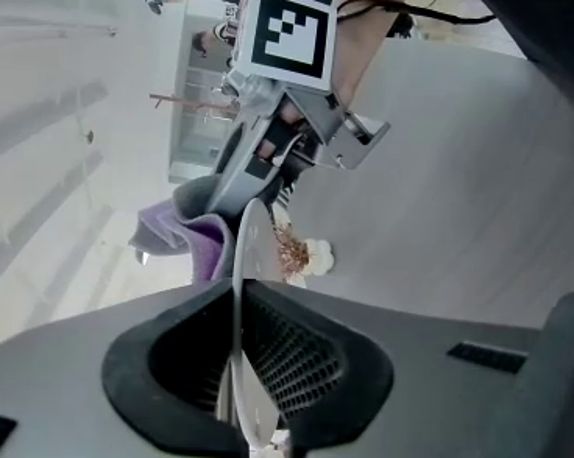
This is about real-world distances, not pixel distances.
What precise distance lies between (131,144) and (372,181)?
521.2cm

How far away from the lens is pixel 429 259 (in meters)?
0.420

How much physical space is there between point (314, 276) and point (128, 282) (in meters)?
7.721

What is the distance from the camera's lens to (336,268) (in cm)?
72.4

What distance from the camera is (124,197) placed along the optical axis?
16.194 feet

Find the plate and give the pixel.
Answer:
(253,245)

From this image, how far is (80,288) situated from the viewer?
4.132m

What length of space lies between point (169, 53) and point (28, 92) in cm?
253.4

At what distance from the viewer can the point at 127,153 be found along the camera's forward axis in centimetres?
420.4

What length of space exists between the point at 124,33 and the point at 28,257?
167.52 inches

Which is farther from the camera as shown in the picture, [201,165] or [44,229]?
[201,165]

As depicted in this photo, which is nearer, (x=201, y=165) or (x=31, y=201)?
(x=31, y=201)

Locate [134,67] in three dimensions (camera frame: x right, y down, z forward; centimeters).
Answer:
(-276.6, -289.8, 307.7)

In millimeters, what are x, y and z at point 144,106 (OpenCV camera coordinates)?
(-2784, -2328, 3650)

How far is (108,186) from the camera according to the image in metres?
4.595

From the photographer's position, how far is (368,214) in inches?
23.74

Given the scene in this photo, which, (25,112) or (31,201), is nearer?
(25,112)

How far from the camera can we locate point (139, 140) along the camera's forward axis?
13.505 ft
